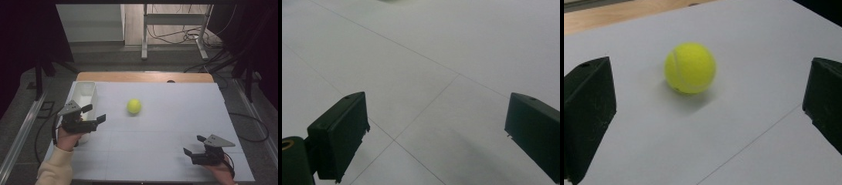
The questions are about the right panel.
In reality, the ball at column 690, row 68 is 0.064 meters wide.
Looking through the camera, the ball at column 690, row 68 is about 0.283 meters away.
